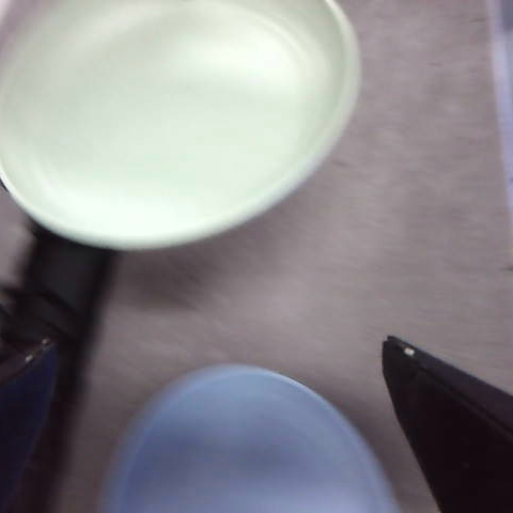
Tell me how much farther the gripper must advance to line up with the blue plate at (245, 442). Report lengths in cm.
16.6
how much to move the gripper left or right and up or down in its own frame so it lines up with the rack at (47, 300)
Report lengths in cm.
15.6 left, 11.8 down
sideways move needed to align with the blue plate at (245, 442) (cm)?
1.8 right
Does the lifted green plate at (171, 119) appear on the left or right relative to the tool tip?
left
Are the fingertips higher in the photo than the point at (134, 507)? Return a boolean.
True
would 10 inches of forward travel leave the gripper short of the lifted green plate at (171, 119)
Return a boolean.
False
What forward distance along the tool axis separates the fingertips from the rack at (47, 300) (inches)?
11.1
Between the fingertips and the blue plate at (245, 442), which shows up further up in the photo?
The fingertips
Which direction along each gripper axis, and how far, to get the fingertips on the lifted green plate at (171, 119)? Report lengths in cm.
3.3 left, 4.5 up, 22.1 forward
